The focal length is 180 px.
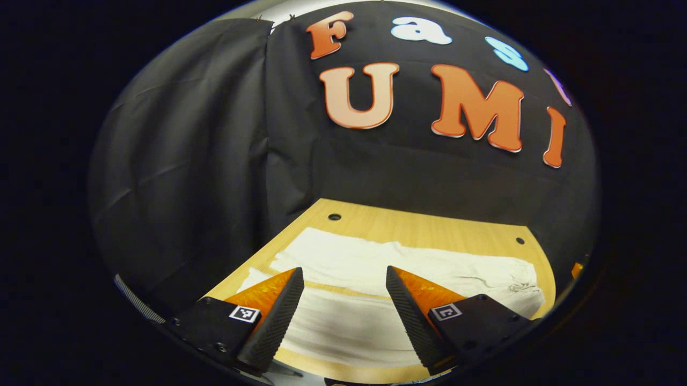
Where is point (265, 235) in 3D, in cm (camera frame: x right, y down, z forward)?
(-41.6, 24.0, 84.7)

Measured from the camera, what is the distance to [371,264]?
0.45 metres

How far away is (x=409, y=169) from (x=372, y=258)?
396 mm

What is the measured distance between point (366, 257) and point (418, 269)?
16.2cm

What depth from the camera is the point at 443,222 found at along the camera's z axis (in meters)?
0.66

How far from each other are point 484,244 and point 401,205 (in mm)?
428

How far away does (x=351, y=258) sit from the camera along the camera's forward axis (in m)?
0.48

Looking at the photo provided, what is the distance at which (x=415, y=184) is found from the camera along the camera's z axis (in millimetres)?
649

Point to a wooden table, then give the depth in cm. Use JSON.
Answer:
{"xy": [429, 225], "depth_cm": 65.2}

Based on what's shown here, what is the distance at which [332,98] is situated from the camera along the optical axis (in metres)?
0.56

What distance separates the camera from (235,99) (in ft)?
1.56

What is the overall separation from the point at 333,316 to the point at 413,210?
60.4cm

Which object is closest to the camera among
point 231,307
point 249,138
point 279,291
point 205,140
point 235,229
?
point 231,307

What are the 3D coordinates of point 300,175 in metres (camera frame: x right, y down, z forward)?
(-0.194, -0.114, 0.774)

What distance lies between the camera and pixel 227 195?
62.0cm

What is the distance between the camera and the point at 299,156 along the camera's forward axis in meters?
0.73

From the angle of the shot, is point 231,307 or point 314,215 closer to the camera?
point 231,307

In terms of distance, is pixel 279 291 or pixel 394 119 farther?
pixel 394 119
